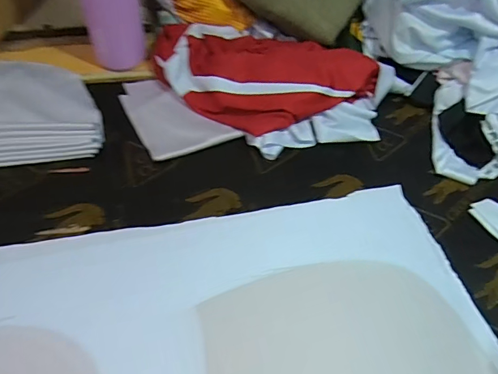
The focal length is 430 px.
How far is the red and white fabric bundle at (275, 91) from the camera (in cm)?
72.8
